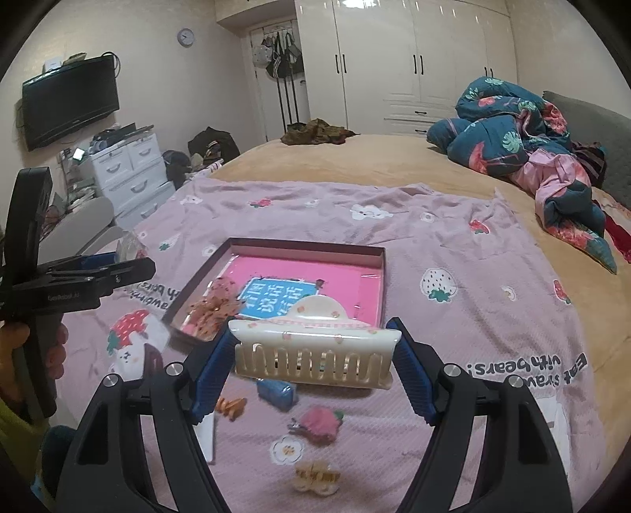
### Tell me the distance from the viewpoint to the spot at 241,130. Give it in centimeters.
Its depth is about 276.4cm.

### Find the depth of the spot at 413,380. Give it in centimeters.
7.3cm.

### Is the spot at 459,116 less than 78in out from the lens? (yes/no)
yes

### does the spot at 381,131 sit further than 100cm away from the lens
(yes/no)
yes

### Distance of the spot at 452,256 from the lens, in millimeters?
The camera is 382mm from the spot at 452,256.

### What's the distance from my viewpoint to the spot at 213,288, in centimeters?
It's about 35.2cm away.

